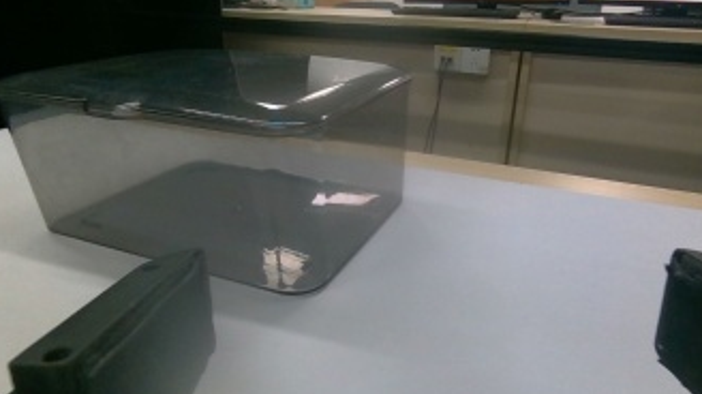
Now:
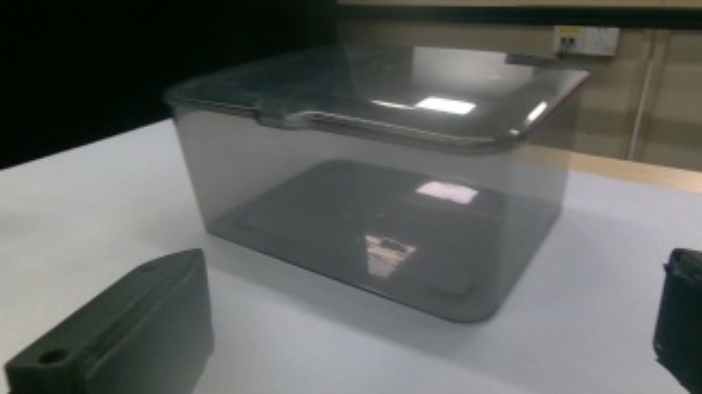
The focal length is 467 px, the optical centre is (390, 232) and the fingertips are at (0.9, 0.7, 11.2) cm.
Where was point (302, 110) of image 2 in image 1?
[130, 101]
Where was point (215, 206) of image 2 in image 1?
[60, 206]
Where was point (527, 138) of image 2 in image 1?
[339, 123]
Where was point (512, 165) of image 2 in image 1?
[334, 152]
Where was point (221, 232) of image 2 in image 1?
[67, 230]
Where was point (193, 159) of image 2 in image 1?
[30, 157]
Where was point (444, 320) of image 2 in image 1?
[274, 293]
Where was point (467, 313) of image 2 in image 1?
[298, 286]
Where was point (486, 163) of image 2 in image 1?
[301, 146]
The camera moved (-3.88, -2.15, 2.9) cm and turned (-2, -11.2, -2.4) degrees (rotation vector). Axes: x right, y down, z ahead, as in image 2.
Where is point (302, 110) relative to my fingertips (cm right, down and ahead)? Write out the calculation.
In image 1: (130, 101)
Lens distortion: small
Without the rotation = (130, 101) rotated by (2, 11.2, 2.4) degrees = (243, 86)
Parallax in x = 243 - 302 = -59 px
Pixels from centre = 243 - 390 = -147 px
Depth = (focal length × move right - pixels from centre × move ahead) / parallax = (467 × (-3.88) - (-147) × 2.9) / (-59) = (-1811.96 - (-426.3)) / (-59) = -1385.66 / (-59) = 23.5 cm
Right of the camera = (x - centre x) × depth / focal length = (302 - 390) × 23.5 / 467 = -4.4 cm
Down from the camera = (y - centre y) × depth / focal length = (110 - 232) × 23.5 / 467 = -6.1 cm
From the fingertips = (right, down, depth) - fingertips = (-4.4, -6.1, 23.5) - (0.9, 0.7, 11.2) = (-5.3, -6.8, 12.3) cm
Between the fingers? no
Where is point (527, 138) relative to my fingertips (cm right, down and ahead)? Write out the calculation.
In image 1: (339, 123)
Lens distortion: small
Without the rotation = (339, 123) rotated by (2, 11.2, 2.4) degrees = (436, 106)
Parallax in x = 436 - 527 = -91 px
Pixels from centre = 436 - 390 = 46 px
Depth = (focal length × move right - pixels from centre × move ahead) / parallax = (467 × (-3.88) - 46 × 2.9) / (-91) = (-1811.96 - 133.4) / (-91) = -1945.36 / (-91) = 21.4 cm
Right of the camera = (x - centre x) × depth / focal length = (527 - 390) × 21.4 / 467 = 6.3 cm
Down from the camera = (y - centre y) × depth / focal length = (138 - 232) × 21.4 / 467 = -4.3 cm
From the fingertips = (right, down, depth) - fingertips = (6.3, -4.3, 21.4) - (0.9, 0.7, 11.2) = (5.4, -5.0, 10.2) cm
Between the fingers? no
